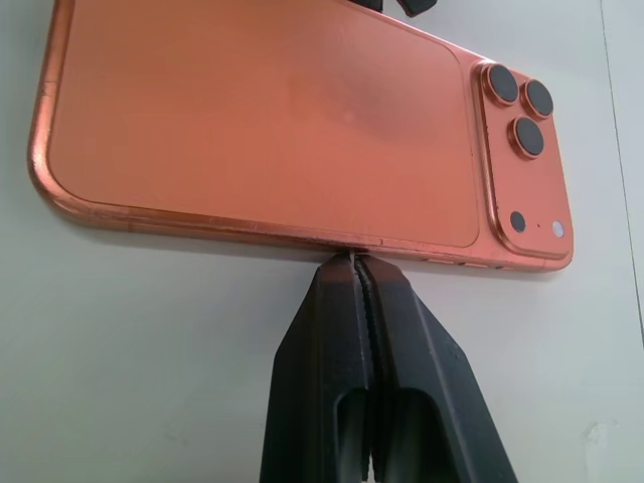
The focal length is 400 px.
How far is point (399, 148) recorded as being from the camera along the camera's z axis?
109 millimetres

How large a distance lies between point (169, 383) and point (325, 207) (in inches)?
2.02

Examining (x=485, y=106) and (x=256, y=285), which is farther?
(x=485, y=106)

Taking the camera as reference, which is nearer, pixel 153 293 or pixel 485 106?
pixel 153 293

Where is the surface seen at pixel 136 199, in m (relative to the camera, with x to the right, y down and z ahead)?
(-0.035, -0.008, 0.077)

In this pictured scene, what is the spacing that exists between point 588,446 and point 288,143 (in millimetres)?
136

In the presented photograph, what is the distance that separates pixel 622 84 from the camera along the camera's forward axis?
205mm

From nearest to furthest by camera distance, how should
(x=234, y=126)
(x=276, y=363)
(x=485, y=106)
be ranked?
(x=276, y=363) → (x=234, y=126) → (x=485, y=106)

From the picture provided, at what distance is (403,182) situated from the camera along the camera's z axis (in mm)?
106

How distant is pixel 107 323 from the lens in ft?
0.272

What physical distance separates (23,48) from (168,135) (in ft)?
0.130

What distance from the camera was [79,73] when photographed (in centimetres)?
7.8

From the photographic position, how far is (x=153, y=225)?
0.260 ft

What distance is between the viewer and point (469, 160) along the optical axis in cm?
12.3

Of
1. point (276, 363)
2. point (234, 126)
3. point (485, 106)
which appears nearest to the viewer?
point (276, 363)

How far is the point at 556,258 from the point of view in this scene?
5.18 inches

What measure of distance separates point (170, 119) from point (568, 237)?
0.430ft

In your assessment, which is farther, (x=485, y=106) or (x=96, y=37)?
(x=485, y=106)

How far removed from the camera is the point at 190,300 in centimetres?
9.0

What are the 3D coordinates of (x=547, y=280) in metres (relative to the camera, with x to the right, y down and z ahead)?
(0.082, 0.014, 0.139)

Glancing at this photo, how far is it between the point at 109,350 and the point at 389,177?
77 millimetres

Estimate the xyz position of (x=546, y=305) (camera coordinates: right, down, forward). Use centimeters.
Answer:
(7.9, 2.2, 13.6)

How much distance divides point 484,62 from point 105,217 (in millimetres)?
128
